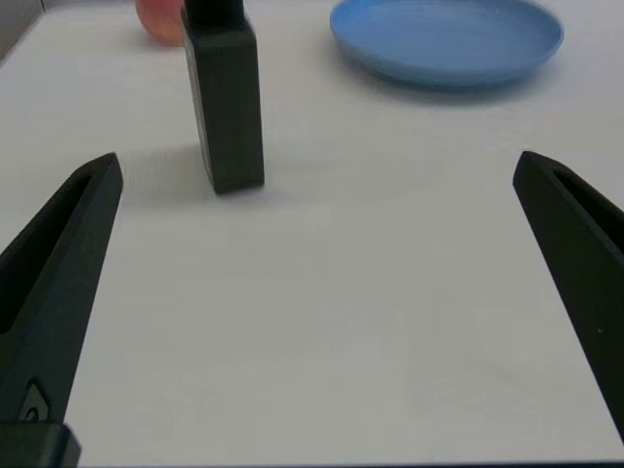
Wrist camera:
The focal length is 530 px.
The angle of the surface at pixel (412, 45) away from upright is 89°.
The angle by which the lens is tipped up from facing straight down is 46°.
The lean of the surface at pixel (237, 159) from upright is 1°.
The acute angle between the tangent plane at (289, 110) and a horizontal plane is 0°.
